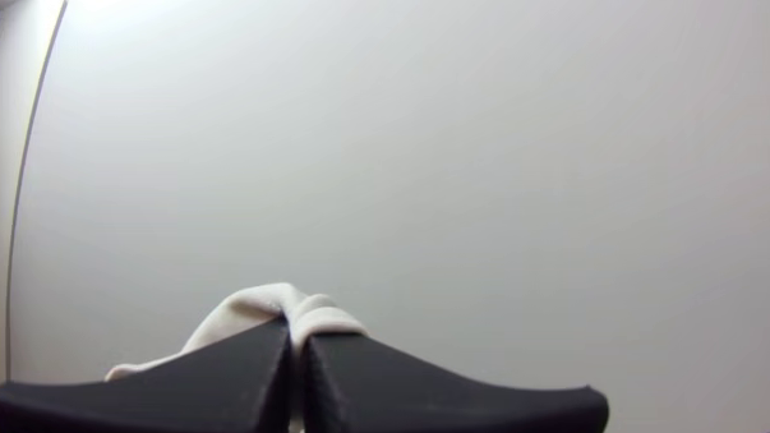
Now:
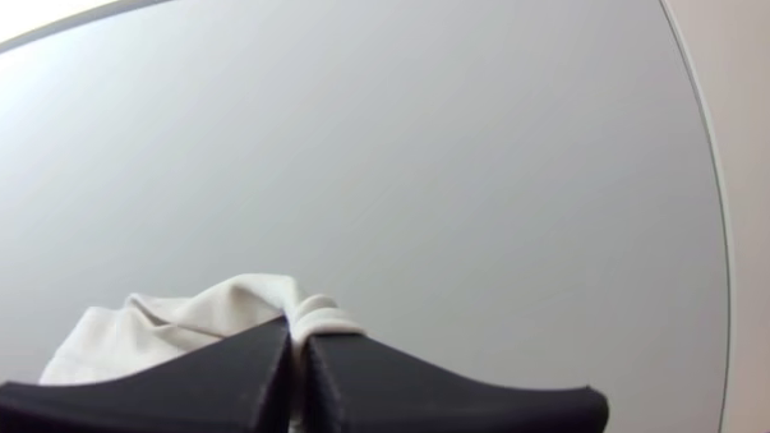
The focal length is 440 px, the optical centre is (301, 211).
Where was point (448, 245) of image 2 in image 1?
[663, 214]
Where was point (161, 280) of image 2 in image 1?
[372, 205]
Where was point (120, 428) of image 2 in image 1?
on the gripper
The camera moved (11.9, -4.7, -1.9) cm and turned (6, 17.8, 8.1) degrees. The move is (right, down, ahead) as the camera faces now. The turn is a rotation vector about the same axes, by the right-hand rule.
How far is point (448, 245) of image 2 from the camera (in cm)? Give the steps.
Same point in image 1: (663, 214)
Lens distortion: too large to triangulate
Depth ≈ 56.7 cm
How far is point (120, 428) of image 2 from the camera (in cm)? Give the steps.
Same point in image 1: it moves with the camera, so can't triangulate
Depth ≈ 3.7 cm
